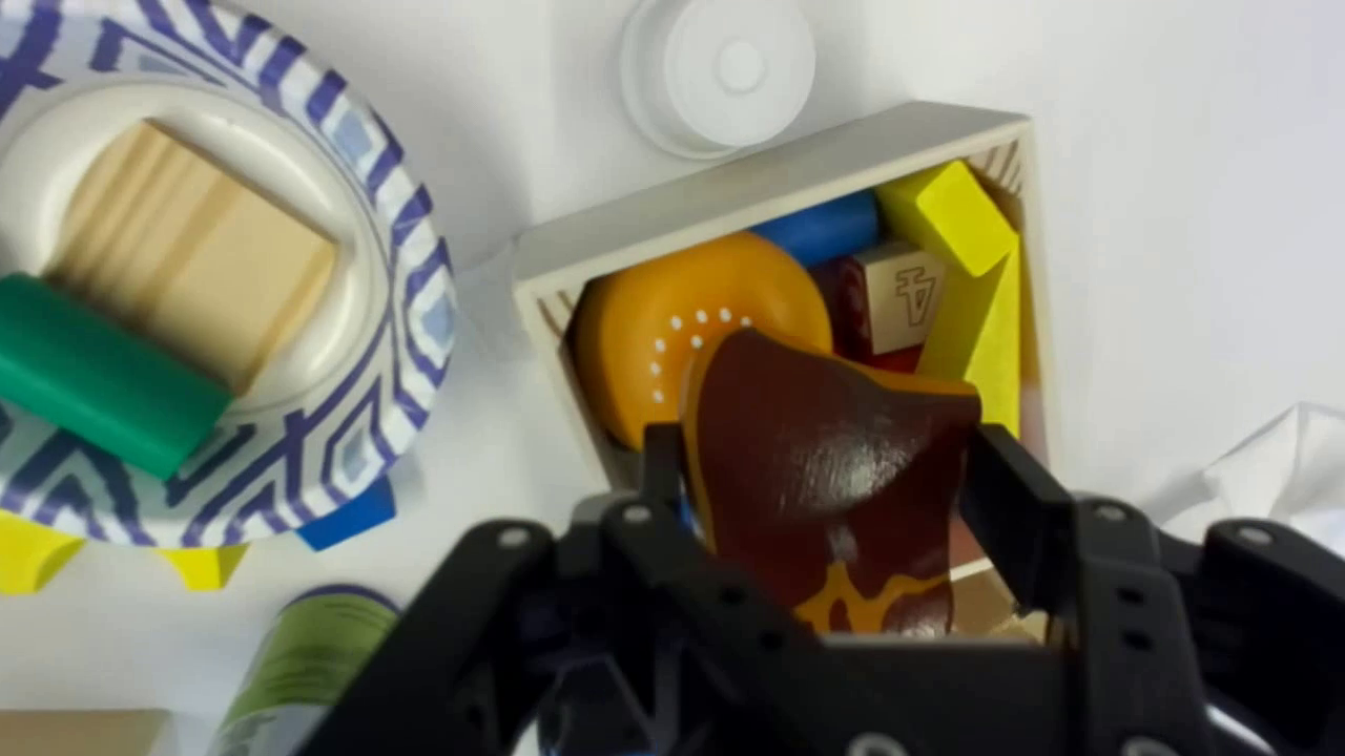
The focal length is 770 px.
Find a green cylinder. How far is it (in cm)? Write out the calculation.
Position in the image: (106, 373)
Edges: (69, 431), (123, 324)
Size in pixels = sqrt((123 - 69)**2 + (431 - 324)**2) = 120 px
Real size ~ 3.1 cm
Depth = focal length * real size / size in pixels = 770 * 3.1 / 120 = 19.9 cm
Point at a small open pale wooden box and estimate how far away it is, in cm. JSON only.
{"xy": [779, 179], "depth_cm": 19.7}
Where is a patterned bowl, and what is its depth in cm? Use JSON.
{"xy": [412, 315], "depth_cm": 20.9}
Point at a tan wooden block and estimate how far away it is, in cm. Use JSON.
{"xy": [205, 252], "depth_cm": 21.8}
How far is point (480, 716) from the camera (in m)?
0.09
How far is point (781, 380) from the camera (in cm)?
16.2
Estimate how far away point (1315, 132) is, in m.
0.27
